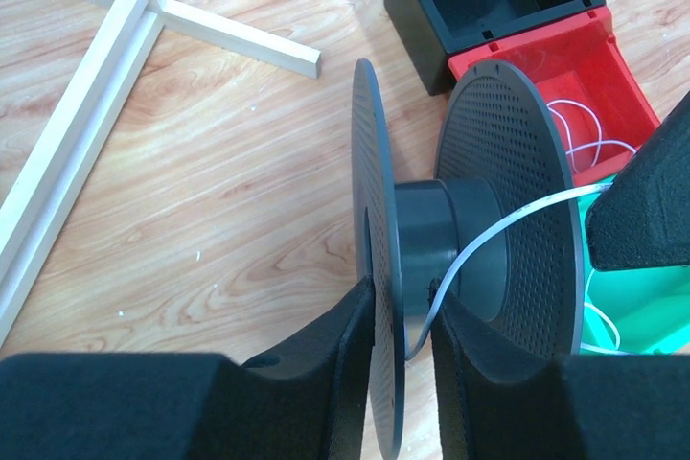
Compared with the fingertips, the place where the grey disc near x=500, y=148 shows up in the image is higher.
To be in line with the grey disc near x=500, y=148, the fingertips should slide 4.6 centimeters to the right.
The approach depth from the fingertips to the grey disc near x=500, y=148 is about 7.6 centimeters.
